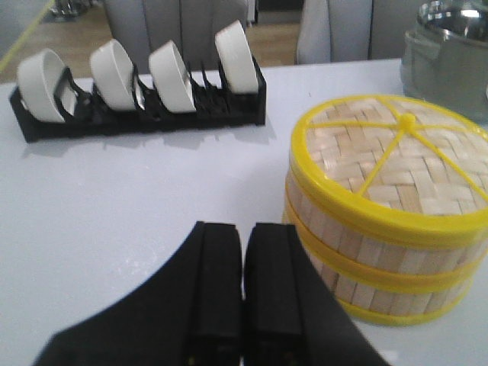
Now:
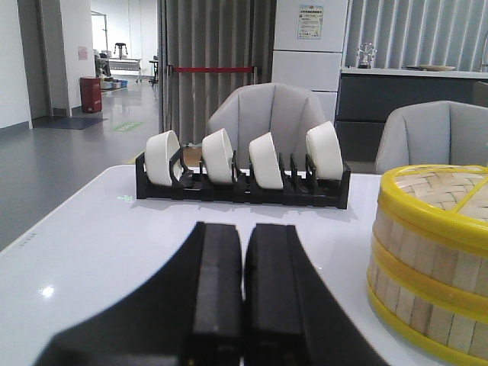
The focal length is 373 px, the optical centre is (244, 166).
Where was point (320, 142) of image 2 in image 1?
[231, 54]
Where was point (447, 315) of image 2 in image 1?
[352, 283]
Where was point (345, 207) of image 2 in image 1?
[263, 123]
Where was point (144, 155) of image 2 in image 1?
[19, 90]
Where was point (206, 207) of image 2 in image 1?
[112, 145]
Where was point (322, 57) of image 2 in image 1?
out of view
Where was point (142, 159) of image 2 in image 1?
[18, 95]
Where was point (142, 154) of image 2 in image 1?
[17, 88]
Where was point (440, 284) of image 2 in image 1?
[345, 258]
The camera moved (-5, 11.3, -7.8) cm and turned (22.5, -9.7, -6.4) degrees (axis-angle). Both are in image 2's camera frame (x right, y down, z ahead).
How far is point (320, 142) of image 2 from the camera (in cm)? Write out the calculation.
Match in image 1: (231, 54)
Lens distortion: small
With the camera's turn undone = (231, 54) rotated by (-22.5, 9.7, 6.4) degrees = (299, 206)
Shift in y = 206 - 142 = 64 px
Pixels from centre = 206 - 166 = 40 px
Depth = (focal length · move down - pixels from centre · move ahead) / shift = (373 · 11.3 - 40 · (-7.8)) / 64 = (4214.9 - (-312)) / 64 = 4526.9 / 64 = 70.7 cm
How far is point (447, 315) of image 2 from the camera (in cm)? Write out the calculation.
Match in image 1: (352, 283)
Lens distortion: small
With the camera's turn undone = (352, 283) rotated by (-22.5, 9.7, 6.4) degrees = (436, 518)
Shift in y = 518 - 315 = 203 px
Pixels from centre = 518 - 166 = 352 px
Depth = (focal length · move down - pixels from centre · move ahead) / shift = (373 · 11.3 - 352 · (-7.8)) / 203 = (4214.9 - (-2745.6)) / 203 = 6960.5 / 203 = 34.3 cm
